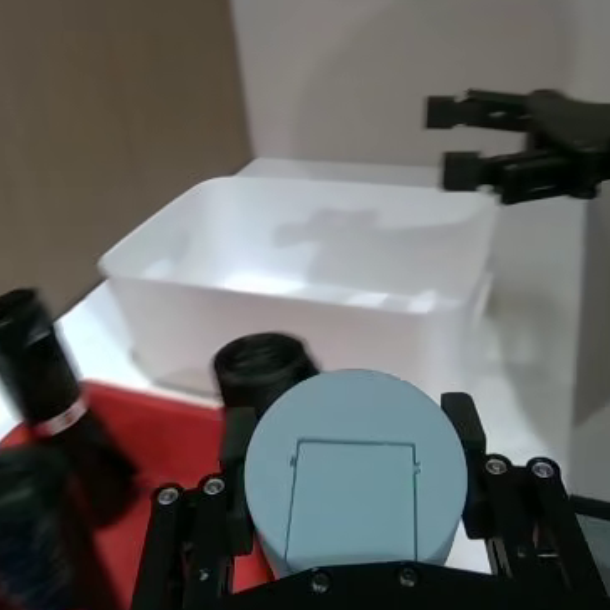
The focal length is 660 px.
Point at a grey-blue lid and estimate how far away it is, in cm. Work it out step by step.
Position in the image: (354, 476)
Edge pixels: (243, 478), (465, 461)
Size in the image = sqrt((465 - 243)^2 + (478 - 461)^2) = 223 px
Actual size: about 5.2 cm
Distance from the camera = focal length * actual size / size in the image = 660 * 5.2 / 223 = 15.4 cm
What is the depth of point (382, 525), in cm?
14.7
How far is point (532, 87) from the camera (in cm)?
84.3
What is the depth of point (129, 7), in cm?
73.6
